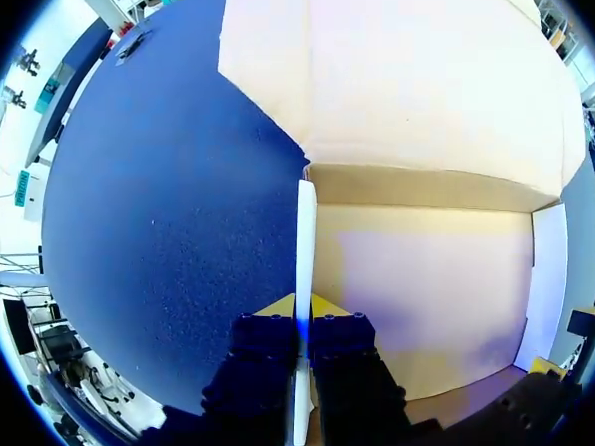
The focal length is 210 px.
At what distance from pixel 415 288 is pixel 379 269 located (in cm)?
2.5

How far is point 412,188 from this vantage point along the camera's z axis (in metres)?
0.101

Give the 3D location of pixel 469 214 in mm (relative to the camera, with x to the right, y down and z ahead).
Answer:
(107, -5, 100)

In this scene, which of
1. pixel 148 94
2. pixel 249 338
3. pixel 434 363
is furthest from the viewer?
pixel 148 94

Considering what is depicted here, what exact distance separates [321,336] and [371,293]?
46 mm

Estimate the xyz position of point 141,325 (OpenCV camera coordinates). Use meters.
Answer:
(-0.127, 0.084, 0.122)

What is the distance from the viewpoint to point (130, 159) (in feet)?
0.462

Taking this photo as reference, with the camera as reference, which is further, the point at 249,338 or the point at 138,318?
the point at 138,318

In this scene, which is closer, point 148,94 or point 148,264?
point 148,264

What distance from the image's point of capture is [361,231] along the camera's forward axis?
10.9 centimetres

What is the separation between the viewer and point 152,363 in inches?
4.62

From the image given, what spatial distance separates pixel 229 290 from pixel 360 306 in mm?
75

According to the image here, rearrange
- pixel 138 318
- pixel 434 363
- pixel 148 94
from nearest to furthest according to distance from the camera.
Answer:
pixel 434 363 → pixel 138 318 → pixel 148 94

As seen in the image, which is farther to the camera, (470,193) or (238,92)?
(238,92)

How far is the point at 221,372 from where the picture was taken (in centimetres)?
5.5

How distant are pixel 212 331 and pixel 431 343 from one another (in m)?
0.136

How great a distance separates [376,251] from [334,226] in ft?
0.087

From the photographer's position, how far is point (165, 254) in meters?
0.124

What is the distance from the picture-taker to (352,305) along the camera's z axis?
0.344 ft

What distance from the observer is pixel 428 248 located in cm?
10.2

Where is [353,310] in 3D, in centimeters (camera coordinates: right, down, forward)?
(3.0, 4.8, 10.5)

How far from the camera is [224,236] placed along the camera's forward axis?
0.119 metres

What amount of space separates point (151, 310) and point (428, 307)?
18.7 centimetres
